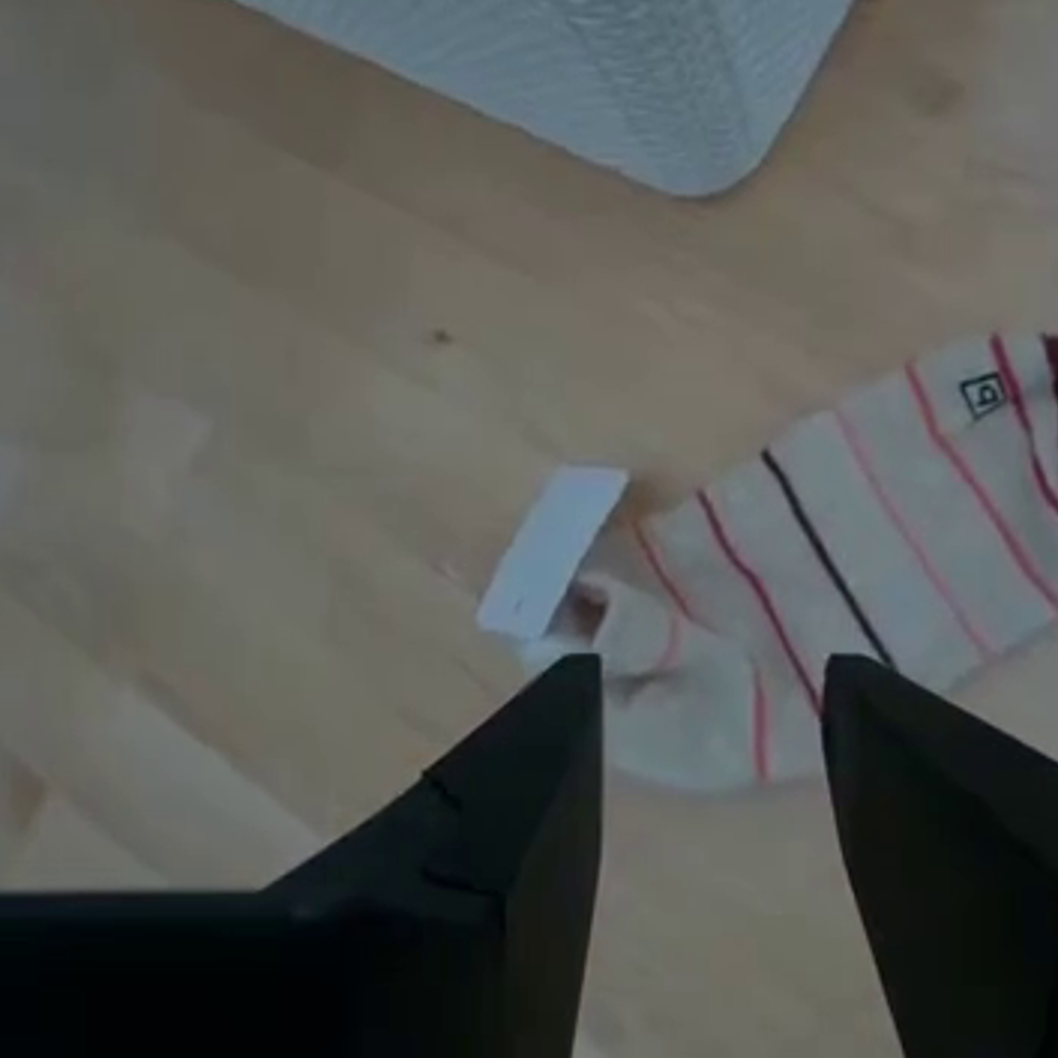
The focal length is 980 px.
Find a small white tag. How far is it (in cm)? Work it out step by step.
Pixel: (585, 490)
Endpoints: (503, 633), (594, 467)
Size in pixels = sqrt((594 - 503)**2 + (633 - 467)**2) = 189 px
True size ~ 5.1 cm
Depth = focal length * true size / size in pixels = 980 * 5.1 / 189 = 26.4 cm
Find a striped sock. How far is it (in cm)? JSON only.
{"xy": [945, 514], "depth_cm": 24.8}
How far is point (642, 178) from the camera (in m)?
0.267
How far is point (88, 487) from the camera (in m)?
0.321
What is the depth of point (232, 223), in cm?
31.5
